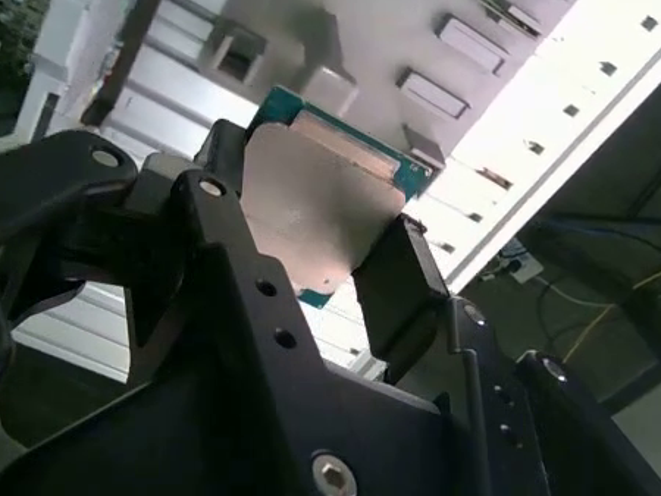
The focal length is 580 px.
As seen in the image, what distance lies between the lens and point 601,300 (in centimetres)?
169.4

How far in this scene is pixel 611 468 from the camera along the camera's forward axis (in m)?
0.098

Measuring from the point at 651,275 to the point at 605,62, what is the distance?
1.362 metres

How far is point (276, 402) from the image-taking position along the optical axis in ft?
0.219

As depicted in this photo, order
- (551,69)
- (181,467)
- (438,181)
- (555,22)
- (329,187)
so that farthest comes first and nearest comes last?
(438,181) → (551,69) → (555,22) → (329,187) → (181,467)

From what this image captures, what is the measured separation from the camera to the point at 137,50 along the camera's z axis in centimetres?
41.5

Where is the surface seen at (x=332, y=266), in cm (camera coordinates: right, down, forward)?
(0.0, 0.5, 15.5)

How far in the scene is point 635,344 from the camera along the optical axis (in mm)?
1812

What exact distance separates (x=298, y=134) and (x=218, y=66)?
300 mm

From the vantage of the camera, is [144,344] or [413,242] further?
[413,242]

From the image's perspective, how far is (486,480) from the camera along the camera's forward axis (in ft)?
0.252

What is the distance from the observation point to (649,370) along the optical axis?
74.03 inches

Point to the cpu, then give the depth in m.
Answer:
(313, 188), 0.141 m

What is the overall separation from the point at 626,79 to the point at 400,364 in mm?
436

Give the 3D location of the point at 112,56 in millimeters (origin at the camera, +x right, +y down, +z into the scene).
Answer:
(-157, -138, 399)

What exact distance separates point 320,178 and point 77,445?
91 millimetres

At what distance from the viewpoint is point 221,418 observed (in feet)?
0.238

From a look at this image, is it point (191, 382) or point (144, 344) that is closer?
point (191, 382)
